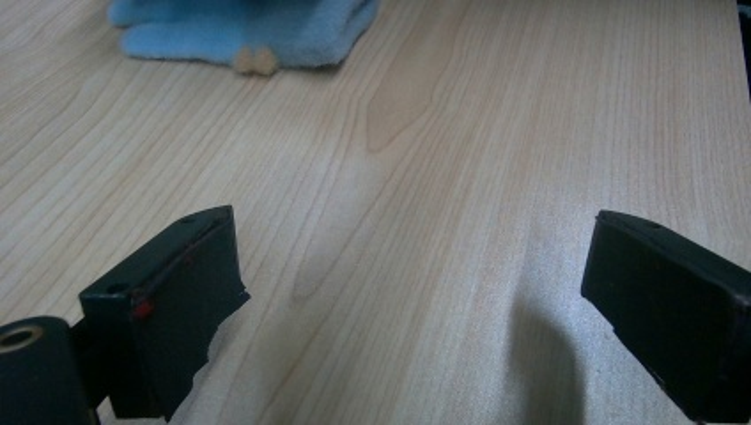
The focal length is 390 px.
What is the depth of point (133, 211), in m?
0.128
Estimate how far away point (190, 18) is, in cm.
16.7
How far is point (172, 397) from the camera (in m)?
0.068
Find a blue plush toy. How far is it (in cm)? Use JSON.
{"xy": [257, 36], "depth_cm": 15.7}
